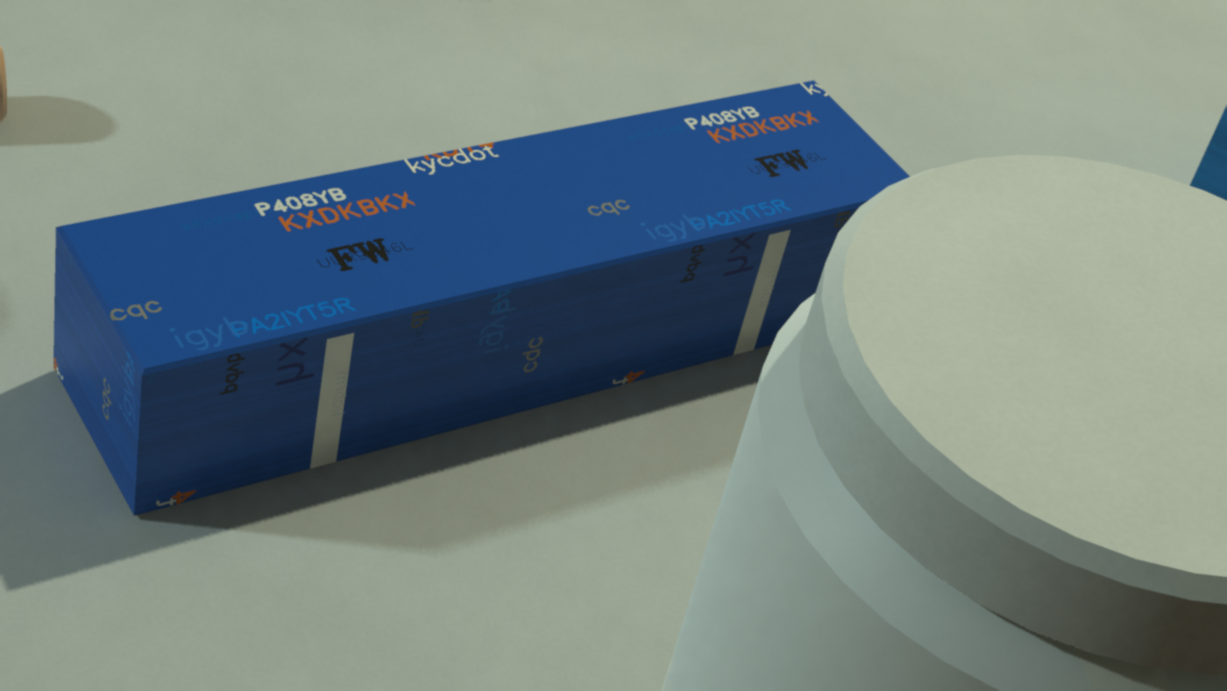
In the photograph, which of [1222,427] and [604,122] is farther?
[604,122]

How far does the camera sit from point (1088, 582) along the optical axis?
0.718 ft

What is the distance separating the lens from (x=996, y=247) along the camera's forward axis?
0.255 metres

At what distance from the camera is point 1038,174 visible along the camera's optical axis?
10.57 inches

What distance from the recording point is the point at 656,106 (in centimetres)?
53.3

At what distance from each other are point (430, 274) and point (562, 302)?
0.029 meters

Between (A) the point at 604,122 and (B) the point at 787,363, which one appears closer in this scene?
(B) the point at 787,363

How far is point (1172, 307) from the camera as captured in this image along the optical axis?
25.2 cm

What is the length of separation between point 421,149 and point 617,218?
0.086 meters

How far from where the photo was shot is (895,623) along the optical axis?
9.12 inches

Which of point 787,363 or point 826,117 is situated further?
point 826,117

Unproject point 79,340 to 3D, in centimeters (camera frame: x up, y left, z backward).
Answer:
(0.1, 10.2, -40.1)

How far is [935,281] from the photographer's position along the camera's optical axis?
24.7 centimetres

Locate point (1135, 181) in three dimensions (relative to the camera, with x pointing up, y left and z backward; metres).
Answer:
(0.021, -0.068, -0.271)

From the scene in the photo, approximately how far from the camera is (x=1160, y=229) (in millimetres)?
264

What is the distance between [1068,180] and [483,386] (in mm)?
180

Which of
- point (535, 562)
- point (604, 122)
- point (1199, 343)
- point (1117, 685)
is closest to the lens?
point (1117, 685)

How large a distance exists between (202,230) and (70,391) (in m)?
0.043

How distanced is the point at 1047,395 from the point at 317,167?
282 millimetres

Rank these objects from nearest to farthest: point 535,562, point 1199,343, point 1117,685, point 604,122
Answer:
point 1117,685 → point 1199,343 → point 535,562 → point 604,122

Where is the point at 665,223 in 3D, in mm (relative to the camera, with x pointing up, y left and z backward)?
(25, -11, -433)

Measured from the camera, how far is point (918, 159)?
1.764ft
